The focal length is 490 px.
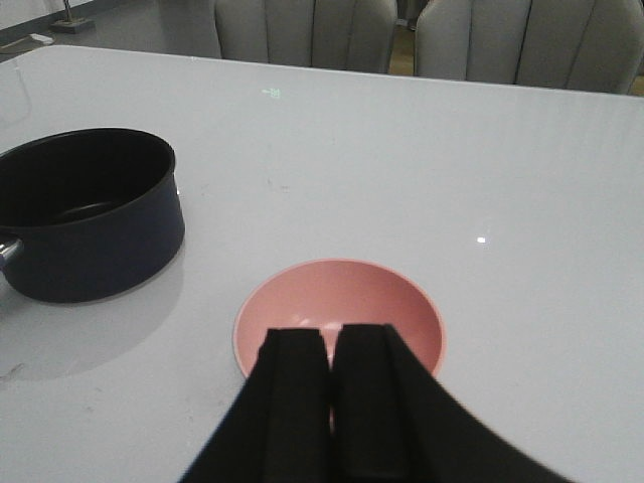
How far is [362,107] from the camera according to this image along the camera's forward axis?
2.426ft

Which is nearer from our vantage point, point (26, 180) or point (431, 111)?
point (26, 180)

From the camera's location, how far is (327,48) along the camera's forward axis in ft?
4.327

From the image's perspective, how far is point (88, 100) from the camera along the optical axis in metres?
0.784

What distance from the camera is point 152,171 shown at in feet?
1.633

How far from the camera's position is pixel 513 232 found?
0.486 metres

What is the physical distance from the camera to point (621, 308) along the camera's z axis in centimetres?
40.4

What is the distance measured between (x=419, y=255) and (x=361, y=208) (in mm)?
91

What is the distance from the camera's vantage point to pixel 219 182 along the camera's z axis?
56.9 cm

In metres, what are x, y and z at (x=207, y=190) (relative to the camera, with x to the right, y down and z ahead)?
(-0.125, -0.044, 0.555)

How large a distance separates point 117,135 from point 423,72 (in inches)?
33.05

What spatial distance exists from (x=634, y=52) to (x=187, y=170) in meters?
0.916

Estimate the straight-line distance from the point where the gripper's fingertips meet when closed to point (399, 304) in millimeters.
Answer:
246

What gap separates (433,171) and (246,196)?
0.220 metres

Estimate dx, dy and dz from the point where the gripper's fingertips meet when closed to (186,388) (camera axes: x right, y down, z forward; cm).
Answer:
(-9.6, 7.9, 23.1)

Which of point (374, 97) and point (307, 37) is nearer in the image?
point (374, 97)

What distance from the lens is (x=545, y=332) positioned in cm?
38.4

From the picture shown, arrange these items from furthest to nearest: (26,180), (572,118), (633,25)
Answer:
1. (633,25)
2. (572,118)
3. (26,180)

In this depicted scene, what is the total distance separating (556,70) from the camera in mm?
1123

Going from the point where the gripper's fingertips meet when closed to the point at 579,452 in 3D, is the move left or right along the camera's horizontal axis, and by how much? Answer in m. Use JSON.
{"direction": "right", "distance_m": 0.157}

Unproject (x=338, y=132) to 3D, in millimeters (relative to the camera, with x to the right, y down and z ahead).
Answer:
(26, -133, 675)

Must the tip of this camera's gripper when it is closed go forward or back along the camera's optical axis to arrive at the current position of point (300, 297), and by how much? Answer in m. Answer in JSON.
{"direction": "forward", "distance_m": 0.251}

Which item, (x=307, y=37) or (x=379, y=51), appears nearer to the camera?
(x=379, y=51)

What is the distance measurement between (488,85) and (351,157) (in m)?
0.326

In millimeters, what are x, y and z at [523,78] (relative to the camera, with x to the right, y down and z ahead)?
(481, -356, 1176)

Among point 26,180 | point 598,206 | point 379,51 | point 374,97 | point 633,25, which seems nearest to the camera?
point 26,180

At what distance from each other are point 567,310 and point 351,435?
0.381 meters
